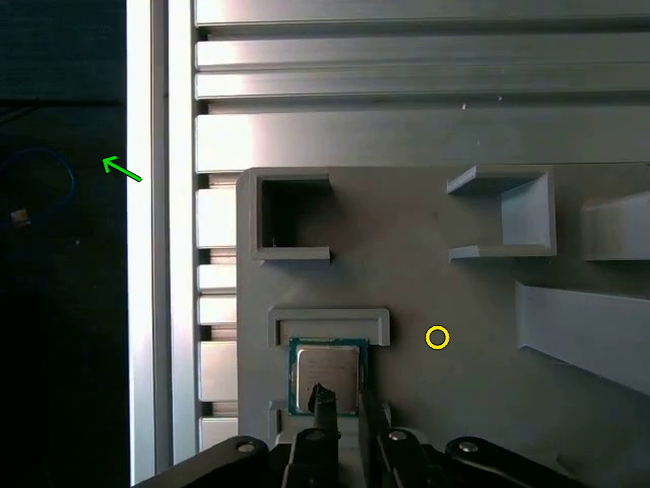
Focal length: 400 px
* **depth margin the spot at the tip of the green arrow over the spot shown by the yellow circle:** 885 mm
